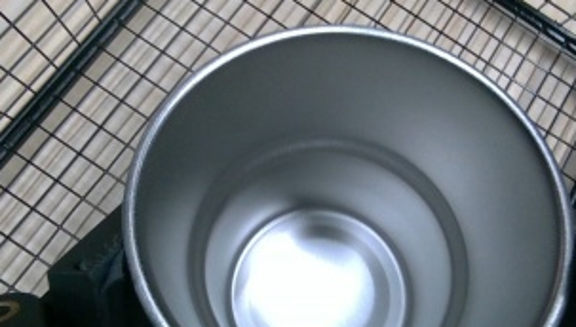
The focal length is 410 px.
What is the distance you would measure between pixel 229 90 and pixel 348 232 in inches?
2.18

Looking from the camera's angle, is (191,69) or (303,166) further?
(191,69)

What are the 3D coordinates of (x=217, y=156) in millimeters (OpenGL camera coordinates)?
(-15, 1, -87)

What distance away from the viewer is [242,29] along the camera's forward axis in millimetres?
184

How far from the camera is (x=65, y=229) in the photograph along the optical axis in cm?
15.9

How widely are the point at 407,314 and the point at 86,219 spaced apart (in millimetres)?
125

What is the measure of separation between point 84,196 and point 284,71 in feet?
0.38

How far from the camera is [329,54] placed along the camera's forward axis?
0.08 m

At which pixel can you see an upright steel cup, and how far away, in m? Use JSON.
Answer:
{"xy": [345, 240], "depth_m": 0.114}

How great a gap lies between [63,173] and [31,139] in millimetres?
19

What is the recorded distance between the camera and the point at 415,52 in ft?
0.26

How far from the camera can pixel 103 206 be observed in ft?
0.53

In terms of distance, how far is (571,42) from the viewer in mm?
190

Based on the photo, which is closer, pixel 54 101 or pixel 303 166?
pixel 303 166

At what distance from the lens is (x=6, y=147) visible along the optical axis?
16.2 centimetres

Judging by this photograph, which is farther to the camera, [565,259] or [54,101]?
[54,101]

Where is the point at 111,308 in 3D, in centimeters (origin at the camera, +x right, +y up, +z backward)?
(-2.8, -2.3, -6.5)

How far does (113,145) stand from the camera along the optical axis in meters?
0.17
